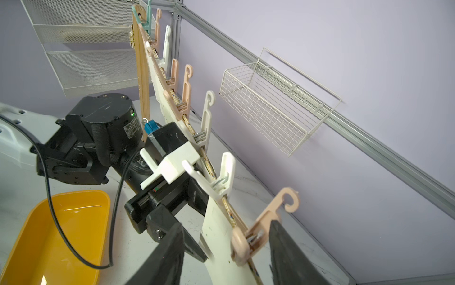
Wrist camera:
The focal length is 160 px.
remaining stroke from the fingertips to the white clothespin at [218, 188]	42 millimeters.
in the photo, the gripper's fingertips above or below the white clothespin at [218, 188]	Below.
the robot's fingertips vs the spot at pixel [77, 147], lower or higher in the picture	Lower.
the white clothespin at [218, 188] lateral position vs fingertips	Left 6 millimeters.
